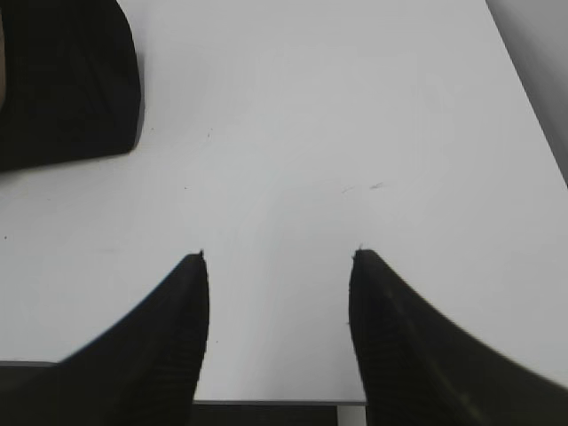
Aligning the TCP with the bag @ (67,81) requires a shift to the left.
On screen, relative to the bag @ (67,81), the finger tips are lower.
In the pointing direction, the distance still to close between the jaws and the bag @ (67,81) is 262 millimeters.
